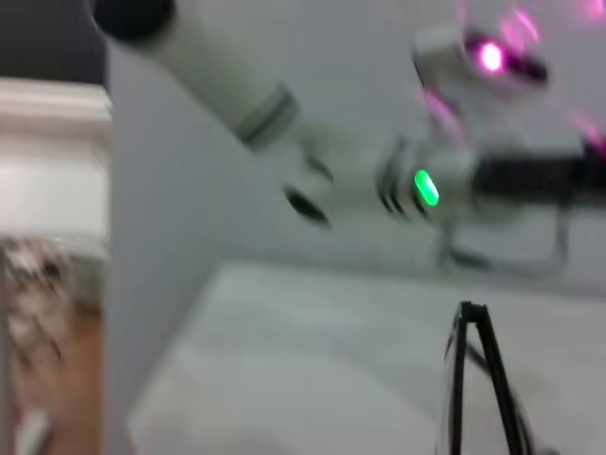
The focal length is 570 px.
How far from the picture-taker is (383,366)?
0.615 meters

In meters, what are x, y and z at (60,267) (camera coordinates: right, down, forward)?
(-0.941, 0.145, 2.184)

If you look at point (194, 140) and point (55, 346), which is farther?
point (55, 346)

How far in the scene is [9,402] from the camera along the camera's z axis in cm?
111.4

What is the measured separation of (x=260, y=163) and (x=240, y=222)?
0.086 m

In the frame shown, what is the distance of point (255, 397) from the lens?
520 millimetres

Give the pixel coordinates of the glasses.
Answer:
(490,345)

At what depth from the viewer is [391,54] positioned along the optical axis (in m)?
0.713

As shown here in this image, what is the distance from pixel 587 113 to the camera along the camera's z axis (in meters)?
0.719

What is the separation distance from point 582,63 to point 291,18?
359 mm

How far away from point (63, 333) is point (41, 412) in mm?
475

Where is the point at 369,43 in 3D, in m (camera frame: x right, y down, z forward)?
(0.074, -0.230, 0.711)

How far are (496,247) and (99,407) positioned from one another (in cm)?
123.7

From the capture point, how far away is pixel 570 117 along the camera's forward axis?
722 mm

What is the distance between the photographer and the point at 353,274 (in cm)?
80.1

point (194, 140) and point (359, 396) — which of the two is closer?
point (359, 396)

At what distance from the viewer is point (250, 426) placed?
478mm

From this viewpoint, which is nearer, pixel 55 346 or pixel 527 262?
pixel 527 262
